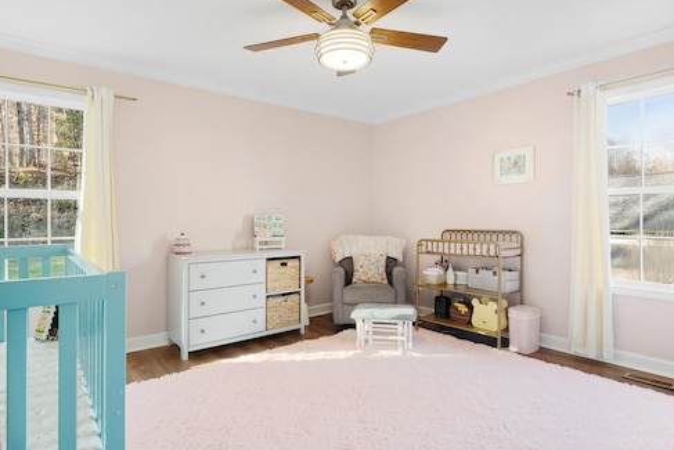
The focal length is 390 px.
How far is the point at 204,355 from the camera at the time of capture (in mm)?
3335

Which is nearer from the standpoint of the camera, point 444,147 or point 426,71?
point 426,71

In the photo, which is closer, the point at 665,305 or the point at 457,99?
the point at 665,305

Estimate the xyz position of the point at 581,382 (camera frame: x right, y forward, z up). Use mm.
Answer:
(1666, 2651, -1072)

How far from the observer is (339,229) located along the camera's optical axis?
4871 mm

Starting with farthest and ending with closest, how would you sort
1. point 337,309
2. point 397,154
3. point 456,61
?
point 397,154 > point 337,309 > point 456,61

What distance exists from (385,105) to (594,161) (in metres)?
2.27

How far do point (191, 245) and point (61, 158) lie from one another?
1.24 meters

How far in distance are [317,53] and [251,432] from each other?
6.80ft

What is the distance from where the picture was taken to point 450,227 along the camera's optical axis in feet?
13.9

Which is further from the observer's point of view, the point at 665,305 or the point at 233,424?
the point at 665,305

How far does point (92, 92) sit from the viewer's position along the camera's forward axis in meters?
3.15

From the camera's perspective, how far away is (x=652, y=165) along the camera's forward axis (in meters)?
2.99

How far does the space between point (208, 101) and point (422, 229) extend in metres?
2.65

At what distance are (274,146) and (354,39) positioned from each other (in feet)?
7.76

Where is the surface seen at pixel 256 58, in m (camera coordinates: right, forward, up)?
(-0.65, 3.22, 1.35)

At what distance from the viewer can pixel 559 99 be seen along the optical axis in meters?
3.34

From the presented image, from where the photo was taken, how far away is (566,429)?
2070mm

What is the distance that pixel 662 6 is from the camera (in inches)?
93.6

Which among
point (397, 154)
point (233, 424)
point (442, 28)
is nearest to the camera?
point (233, 424)

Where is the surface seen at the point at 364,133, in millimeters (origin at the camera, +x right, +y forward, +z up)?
(363, 5120, 1189)

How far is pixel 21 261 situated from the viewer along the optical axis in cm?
201

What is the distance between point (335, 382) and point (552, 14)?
2.79 metres
